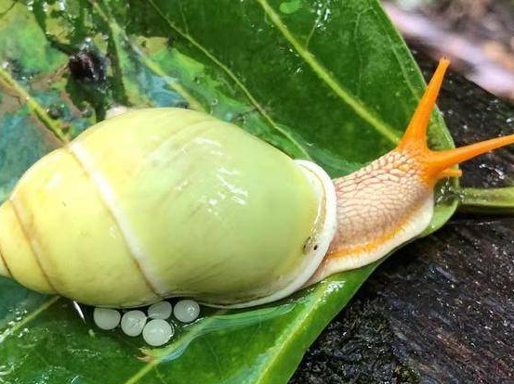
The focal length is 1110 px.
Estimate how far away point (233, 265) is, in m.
0.143
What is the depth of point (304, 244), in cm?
14.9
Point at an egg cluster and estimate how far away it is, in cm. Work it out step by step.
Pixel: (151, 326)
Edge pixels: (96, 324), (197, 316)
Apparent size = √((197 − 96)² + (324 − 316)²) = 101 px
Actual size ≈ 1.4 cm
Distance = focal length × actual size / apparent size = 1110 × 1.4 / 101 = 15.4 cm
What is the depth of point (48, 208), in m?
0.138
